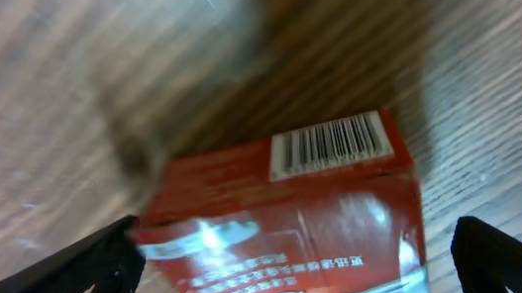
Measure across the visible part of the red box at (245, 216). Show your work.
Real size ≈ 7.0 cm
Opposite edges: (136, 226), (419, 201)
Size in the image = √((419 − 136)² + (226 − 201)²) = 284 px
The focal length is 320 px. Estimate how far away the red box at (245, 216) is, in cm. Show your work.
Depth = focal length × real size ÷ size in the image = 320 × 7.0 ÷ 284 = 7.9 cm
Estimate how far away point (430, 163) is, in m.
0.10
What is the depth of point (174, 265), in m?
0.08
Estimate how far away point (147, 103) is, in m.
0.09
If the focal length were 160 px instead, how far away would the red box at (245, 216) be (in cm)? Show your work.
Depth = focal length × real size ÷ size in the image = 160 × 7.0 ÷ 284 = 3.9 cm
